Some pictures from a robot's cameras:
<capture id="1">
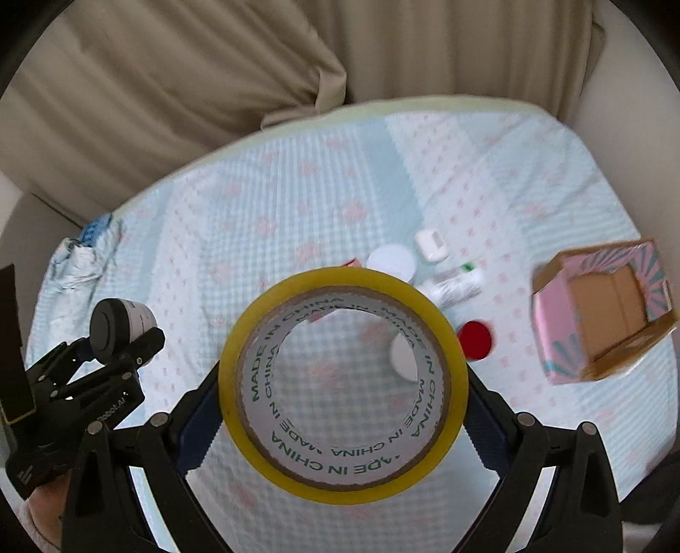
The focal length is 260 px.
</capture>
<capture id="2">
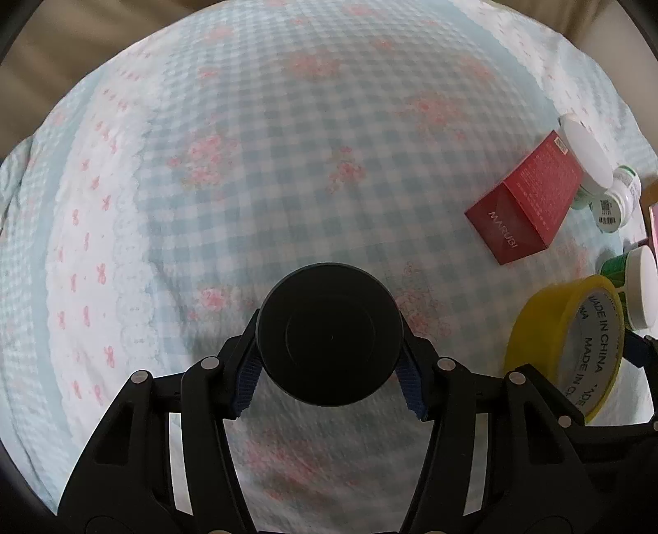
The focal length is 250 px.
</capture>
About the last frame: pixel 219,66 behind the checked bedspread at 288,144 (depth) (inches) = 1
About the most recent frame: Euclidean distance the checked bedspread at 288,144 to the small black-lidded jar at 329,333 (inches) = 4
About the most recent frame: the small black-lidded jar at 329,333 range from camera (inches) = 3
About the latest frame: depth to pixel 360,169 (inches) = 5
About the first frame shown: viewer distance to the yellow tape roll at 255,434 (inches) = 3
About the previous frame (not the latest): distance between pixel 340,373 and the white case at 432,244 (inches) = 9
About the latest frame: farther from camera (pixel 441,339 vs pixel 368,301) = pixel 441,339
